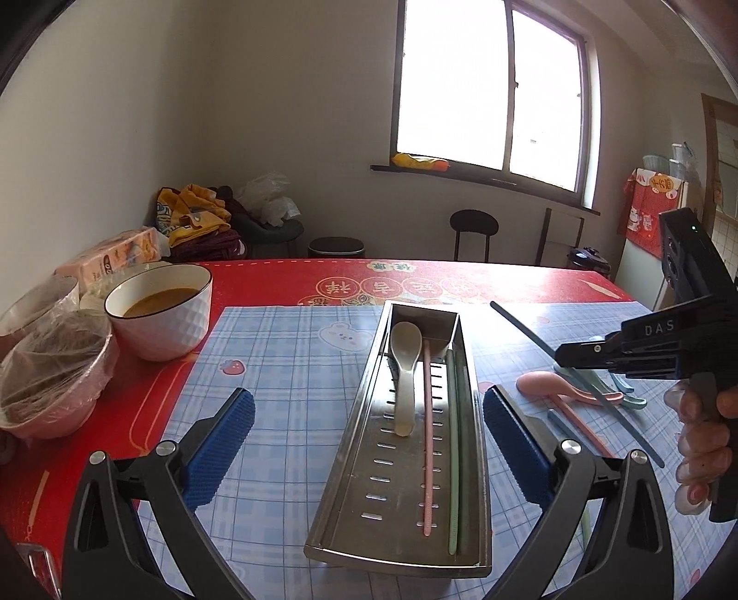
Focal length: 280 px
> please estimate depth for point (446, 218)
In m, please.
1.292
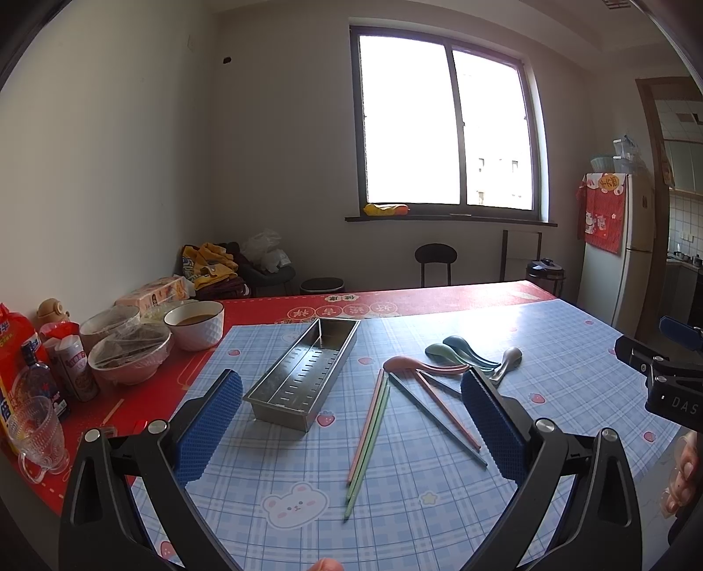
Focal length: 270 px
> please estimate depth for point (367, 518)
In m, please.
0.193
